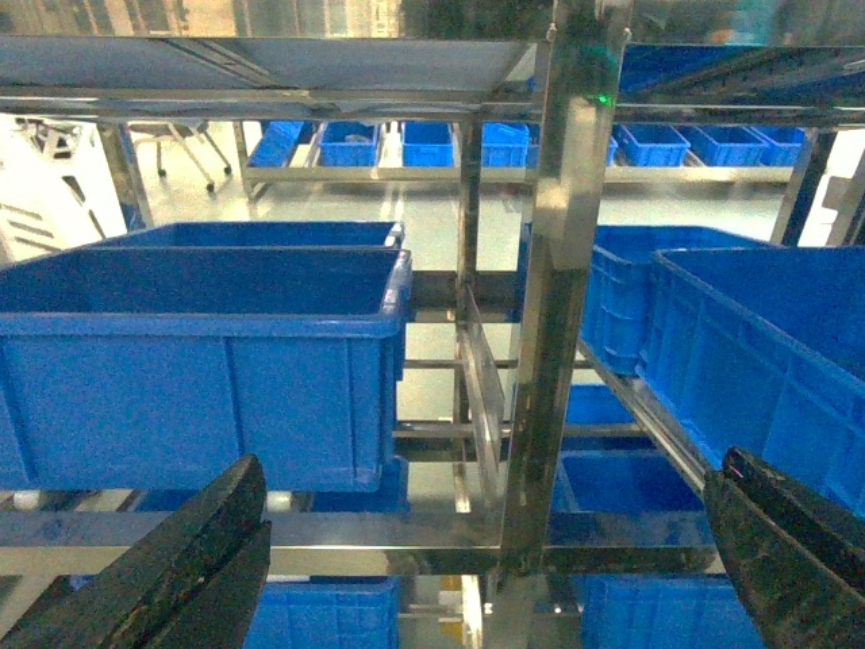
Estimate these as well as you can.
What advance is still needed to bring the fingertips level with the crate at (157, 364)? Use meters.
0.304
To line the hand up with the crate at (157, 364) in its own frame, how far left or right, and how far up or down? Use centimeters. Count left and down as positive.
[+24.6, +17.7]
